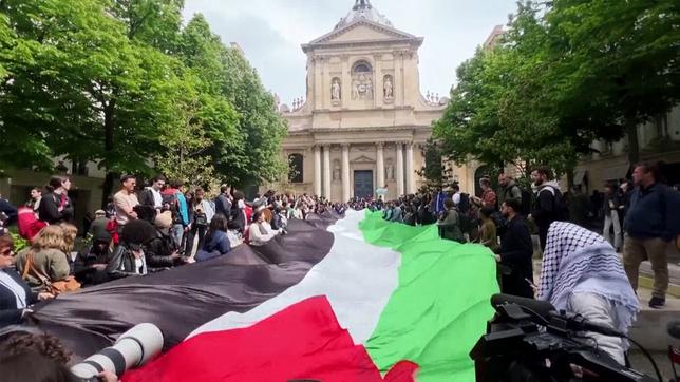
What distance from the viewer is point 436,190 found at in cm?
1711

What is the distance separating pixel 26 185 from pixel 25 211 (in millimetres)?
12246

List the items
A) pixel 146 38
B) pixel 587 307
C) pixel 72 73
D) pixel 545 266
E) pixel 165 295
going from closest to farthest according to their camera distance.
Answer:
pixel 587 307 < pixel 545 266 < pixel 165 295 < pixel 72 73 < pixel 146 38

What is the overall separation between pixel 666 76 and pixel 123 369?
15.9m

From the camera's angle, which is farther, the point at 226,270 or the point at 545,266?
the point at 226,270

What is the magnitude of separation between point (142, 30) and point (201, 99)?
11.5 ft

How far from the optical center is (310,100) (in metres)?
57.1

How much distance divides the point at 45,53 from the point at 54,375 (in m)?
15.1

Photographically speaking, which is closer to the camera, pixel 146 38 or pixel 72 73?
pixel 72 73

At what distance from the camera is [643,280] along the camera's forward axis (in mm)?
7289

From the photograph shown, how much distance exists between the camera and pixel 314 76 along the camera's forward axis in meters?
56.4

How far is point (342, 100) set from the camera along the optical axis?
56.3 metres

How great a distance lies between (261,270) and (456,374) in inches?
130

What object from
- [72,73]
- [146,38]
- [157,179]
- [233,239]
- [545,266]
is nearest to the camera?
[545,266]

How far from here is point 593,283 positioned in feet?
9.67

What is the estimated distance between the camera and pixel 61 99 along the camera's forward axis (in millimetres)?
16359

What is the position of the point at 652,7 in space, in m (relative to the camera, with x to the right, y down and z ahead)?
(6.66, -3.91, 10.91)

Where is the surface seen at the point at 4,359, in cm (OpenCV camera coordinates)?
(-84, 42, 128)

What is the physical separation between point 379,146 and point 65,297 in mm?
51894

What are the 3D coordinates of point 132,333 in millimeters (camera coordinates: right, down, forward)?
(-1140, 786, 2807)

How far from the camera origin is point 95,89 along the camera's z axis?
17.7 m

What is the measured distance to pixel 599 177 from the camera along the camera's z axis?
88.7 ft

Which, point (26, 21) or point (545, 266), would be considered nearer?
point (545, 266)
